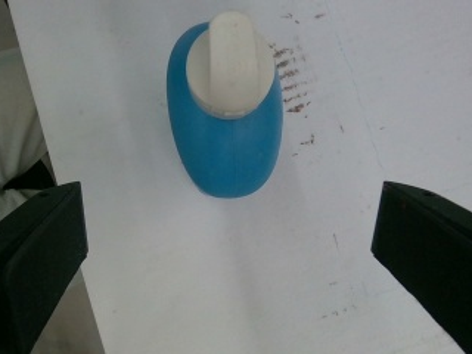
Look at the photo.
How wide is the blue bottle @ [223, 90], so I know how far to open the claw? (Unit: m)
Approx. 0.050 metres
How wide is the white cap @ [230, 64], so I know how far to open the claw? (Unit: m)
Approx. 0.031 metres
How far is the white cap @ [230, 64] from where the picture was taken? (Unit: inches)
Approx. 4.3 inches
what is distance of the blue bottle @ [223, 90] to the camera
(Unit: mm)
Approx. 113 millimetres
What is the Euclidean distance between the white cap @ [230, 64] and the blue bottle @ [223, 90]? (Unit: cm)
Approx. 0.9 centimetres
